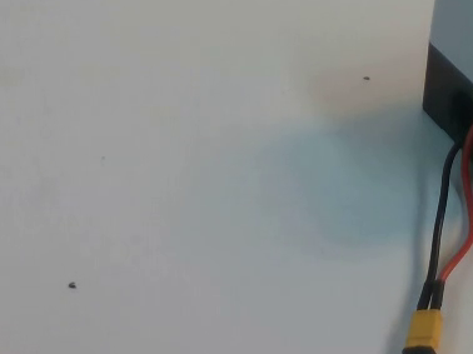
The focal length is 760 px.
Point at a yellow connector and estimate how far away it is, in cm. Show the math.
Position in the image: (427, 322)
Edge pixels: (410, 328), (441, 329)
Size in pixels = √((441 - 410)² + (329 - 328)²) = 31 px
Real size ≈ 1.0 cm
Depth = focal length × real size / size in pixels = 760 × 1.0 / 31 = 24.5 cm
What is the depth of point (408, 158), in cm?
32.7
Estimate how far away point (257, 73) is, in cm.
37.6
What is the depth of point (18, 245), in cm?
29.5
